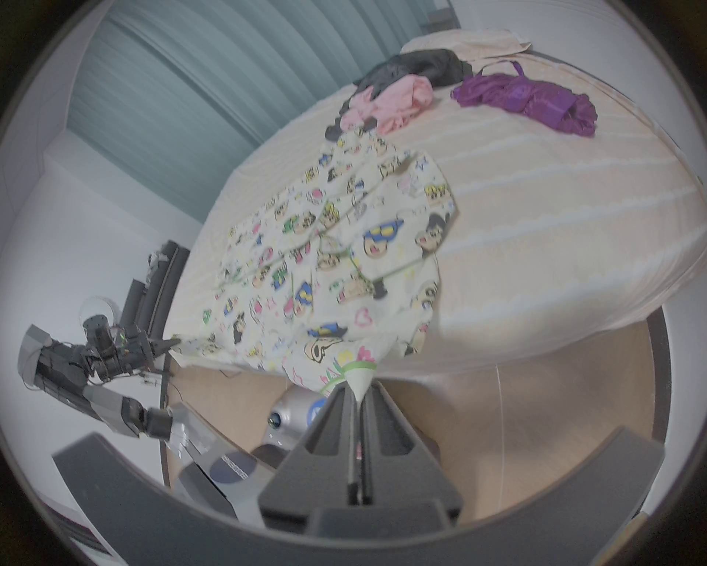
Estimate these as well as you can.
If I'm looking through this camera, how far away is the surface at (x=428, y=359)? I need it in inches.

7.9

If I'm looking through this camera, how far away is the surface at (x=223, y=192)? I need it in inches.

44.0

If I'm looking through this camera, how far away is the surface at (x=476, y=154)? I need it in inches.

8.7

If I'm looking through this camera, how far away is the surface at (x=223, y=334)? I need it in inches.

14.6

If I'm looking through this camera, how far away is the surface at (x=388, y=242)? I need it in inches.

8.8

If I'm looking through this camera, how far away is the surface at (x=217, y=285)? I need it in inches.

18.4

